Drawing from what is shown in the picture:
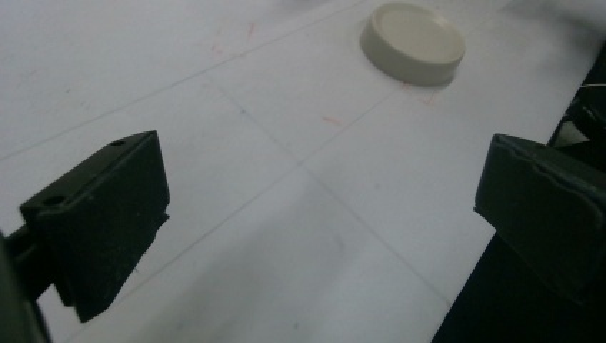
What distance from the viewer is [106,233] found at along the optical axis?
64mm

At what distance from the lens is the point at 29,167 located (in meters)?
0.15

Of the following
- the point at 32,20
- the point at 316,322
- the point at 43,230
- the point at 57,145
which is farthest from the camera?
the point at 32,20

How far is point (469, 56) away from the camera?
28.1 centimetres

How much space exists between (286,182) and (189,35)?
0.446ft

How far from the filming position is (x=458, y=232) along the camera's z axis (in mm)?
178

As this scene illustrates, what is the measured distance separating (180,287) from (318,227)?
0.07 metres

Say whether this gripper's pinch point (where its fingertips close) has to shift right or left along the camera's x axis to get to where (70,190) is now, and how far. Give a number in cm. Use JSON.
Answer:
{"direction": "left", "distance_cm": 4.9}

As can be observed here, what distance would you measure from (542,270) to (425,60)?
7.64 inches

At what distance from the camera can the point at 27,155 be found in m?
0.15

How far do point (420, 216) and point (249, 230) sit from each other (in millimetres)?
98

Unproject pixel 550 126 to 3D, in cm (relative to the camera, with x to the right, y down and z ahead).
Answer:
(20.2, -3.7, 25.1)

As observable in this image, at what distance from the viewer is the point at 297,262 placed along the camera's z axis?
0.491ft

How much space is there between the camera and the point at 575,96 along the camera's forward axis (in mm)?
284

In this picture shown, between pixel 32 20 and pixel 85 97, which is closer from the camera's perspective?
pixel 85 97

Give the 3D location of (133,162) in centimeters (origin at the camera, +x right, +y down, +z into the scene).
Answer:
(-4.0, -0.2, 7.3)

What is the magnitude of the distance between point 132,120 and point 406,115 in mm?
178

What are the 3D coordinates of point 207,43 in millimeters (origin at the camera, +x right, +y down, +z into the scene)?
(-68, -92, 221)

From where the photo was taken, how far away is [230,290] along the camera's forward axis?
0.449 ft

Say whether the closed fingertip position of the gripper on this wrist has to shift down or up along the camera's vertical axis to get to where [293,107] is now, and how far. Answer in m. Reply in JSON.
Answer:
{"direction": "up", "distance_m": 0.037}

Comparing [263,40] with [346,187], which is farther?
[263,40]

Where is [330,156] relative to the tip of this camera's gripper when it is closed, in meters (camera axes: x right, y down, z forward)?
(0.012, -0.005, 0.081)

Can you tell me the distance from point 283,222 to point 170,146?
75 millimetres

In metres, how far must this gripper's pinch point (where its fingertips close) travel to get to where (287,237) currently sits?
0.06

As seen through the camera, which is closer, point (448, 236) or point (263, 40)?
point (448, 236)

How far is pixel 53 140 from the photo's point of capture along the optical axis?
158 millimetres

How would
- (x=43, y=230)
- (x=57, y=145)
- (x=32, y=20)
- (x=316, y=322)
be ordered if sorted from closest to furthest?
(x=43, y=230) → (x=316, y=322) → (x=57, y=145) → (x=32, y=20)
